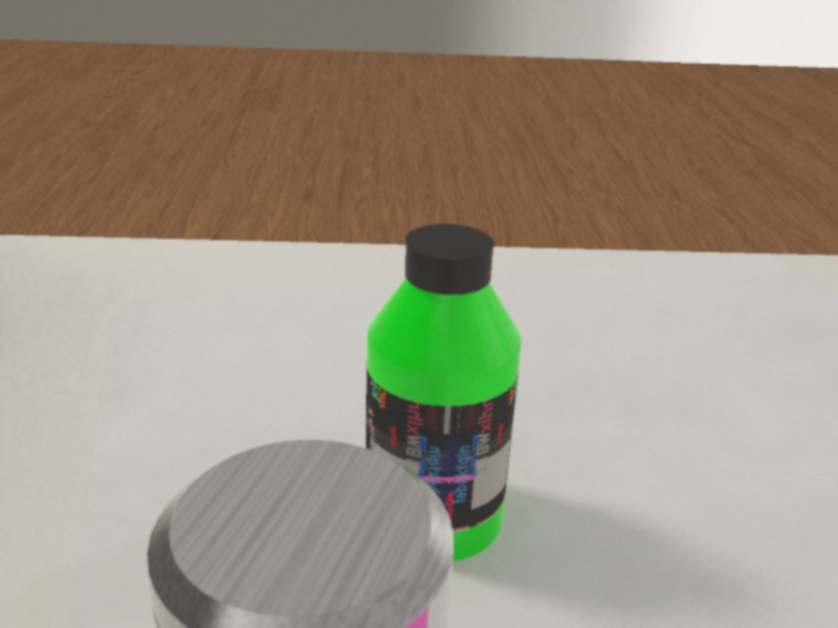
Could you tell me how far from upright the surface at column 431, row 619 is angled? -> ~0°.
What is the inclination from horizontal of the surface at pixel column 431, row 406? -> ~89°.
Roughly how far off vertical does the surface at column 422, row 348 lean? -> ~32°.
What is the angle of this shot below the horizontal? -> ~28°.
